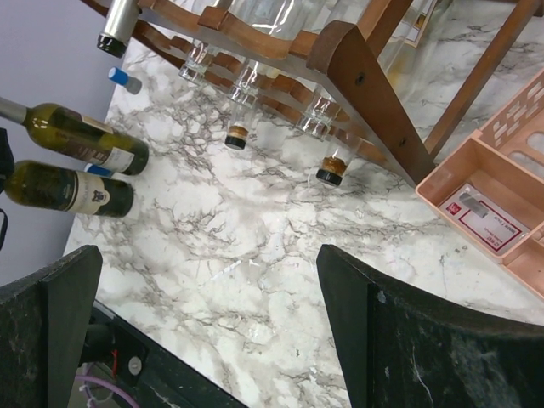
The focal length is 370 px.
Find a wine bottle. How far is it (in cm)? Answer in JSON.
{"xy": [66, 132], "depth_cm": 57.5}
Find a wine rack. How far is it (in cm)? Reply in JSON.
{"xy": [312, 57], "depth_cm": 19.9}
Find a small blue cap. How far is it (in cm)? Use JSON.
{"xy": [116, 76], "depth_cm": 72.4}
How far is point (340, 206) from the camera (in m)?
0.451
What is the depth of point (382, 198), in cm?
42.2
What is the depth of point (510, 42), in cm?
34.8
